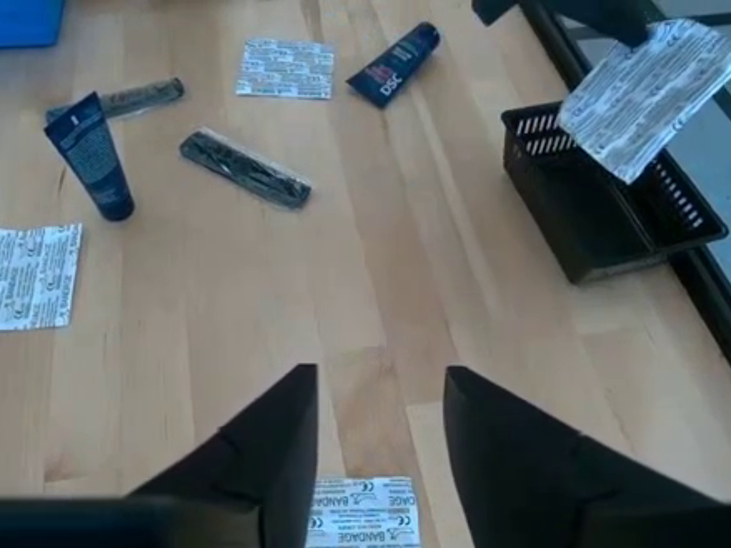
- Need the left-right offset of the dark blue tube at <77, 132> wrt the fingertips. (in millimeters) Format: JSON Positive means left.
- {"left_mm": 186}
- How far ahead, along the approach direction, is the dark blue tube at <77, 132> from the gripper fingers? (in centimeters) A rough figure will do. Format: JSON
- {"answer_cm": 29}
